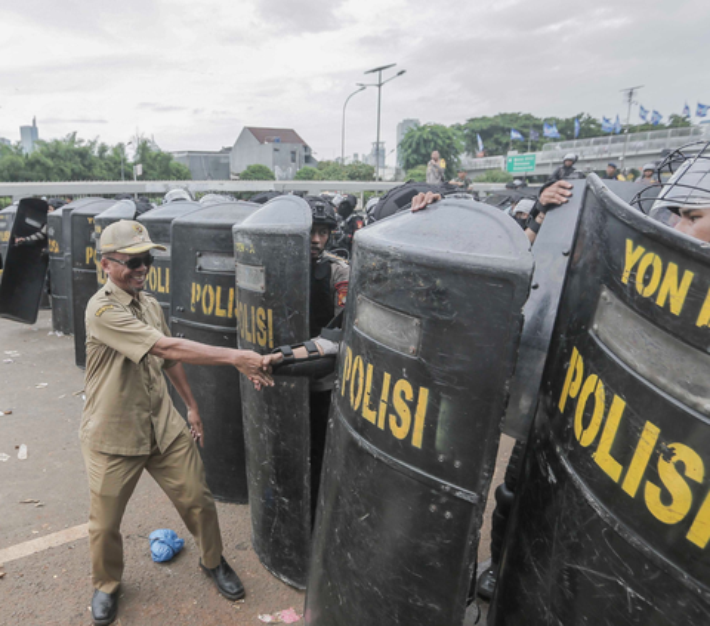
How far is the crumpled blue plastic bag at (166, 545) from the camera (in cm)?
309.5
